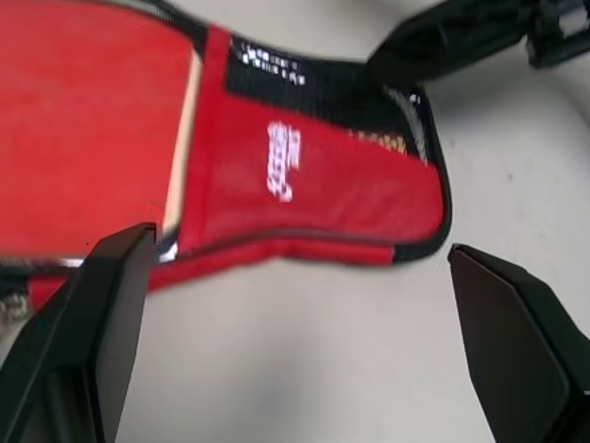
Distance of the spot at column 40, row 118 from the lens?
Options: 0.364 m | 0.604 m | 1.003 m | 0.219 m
0.219 m

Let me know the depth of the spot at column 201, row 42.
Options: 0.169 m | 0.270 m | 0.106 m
0.270 m

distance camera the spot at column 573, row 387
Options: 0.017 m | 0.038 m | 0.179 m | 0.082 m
0.082 m

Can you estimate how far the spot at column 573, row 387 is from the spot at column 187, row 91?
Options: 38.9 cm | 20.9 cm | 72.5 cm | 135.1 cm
20.9 cm

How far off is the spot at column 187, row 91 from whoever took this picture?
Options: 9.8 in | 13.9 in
9.8 in

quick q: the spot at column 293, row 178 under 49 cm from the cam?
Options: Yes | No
Yes

